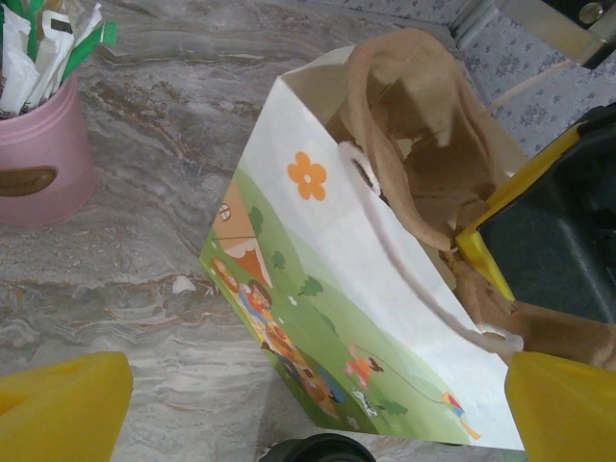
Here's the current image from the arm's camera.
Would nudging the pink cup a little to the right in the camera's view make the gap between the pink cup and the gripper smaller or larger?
smaller
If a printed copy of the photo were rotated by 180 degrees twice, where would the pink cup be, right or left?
left
